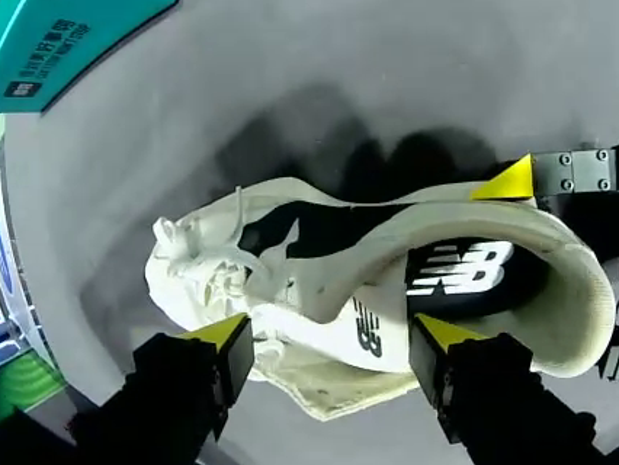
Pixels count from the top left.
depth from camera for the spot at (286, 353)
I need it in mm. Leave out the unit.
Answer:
137
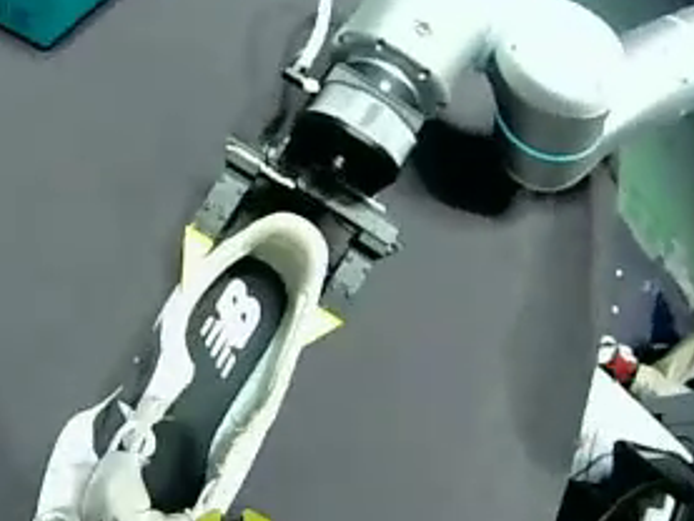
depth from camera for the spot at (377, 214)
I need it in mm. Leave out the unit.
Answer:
346
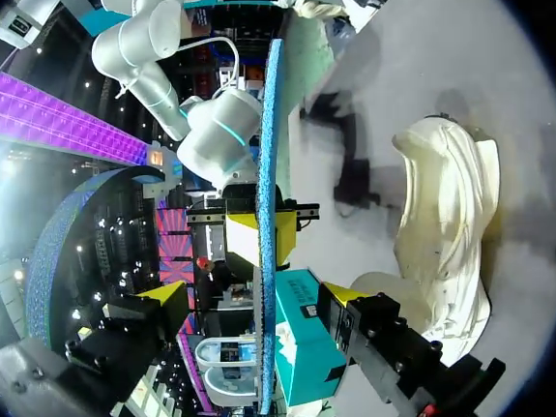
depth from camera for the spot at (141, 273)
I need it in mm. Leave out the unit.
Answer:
5496
